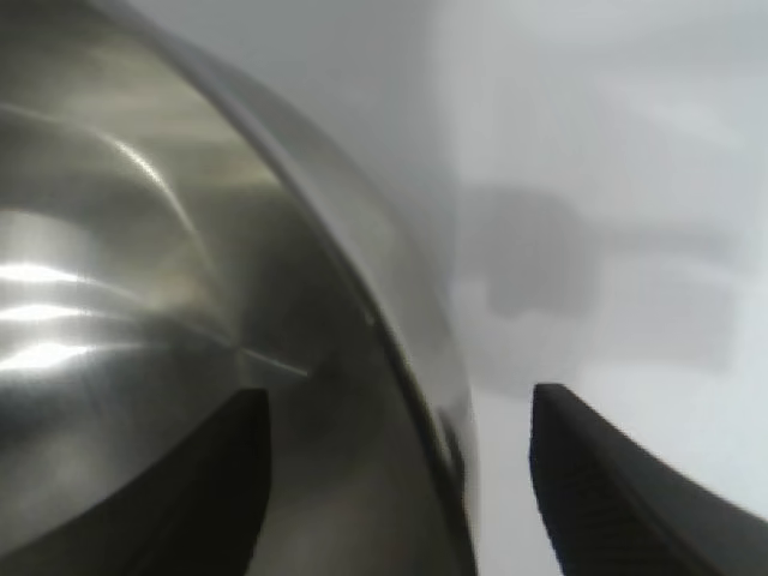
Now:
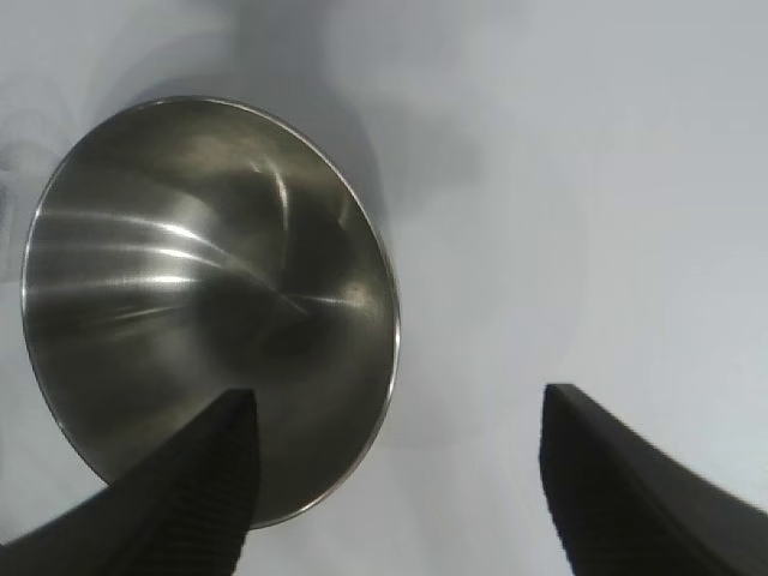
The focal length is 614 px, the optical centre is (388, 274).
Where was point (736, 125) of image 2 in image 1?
out of view
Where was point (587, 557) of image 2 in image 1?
on the gripper
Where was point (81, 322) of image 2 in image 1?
out of view
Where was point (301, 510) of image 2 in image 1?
out of view
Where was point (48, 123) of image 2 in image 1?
out of view
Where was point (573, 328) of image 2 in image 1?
out of view
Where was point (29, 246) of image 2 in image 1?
out of view
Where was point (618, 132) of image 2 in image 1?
out of view
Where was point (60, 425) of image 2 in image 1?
out of view
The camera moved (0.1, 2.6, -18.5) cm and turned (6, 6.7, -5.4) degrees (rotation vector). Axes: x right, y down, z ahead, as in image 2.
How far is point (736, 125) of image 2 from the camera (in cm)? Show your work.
Match in image 1: out of view, so can't triangulate
Depth by eye ≈ 32.3 cm
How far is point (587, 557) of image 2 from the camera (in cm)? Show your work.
Match in image 1: it moves with the camera, so can't triangulate
Depth by eye ≈ 9.9 cm
